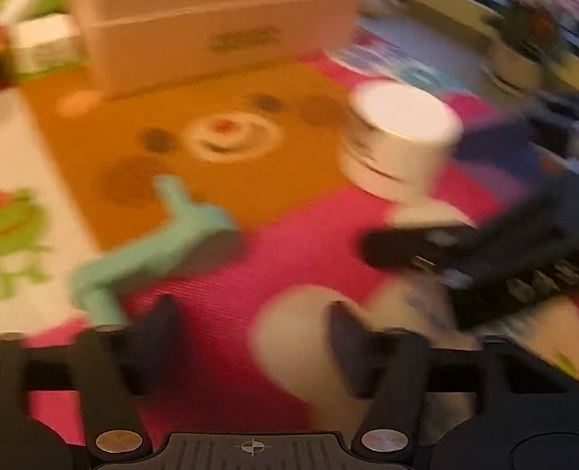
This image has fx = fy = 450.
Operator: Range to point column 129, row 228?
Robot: 7.4 inches or so.
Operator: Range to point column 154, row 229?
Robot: 7.5 inches or so.
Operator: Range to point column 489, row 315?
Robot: 5.0 inches or so.
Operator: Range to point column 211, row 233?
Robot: 6.6 inches or so.
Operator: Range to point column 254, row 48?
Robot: 11.0 inches or so.
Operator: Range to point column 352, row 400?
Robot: 5.9 inches or so.
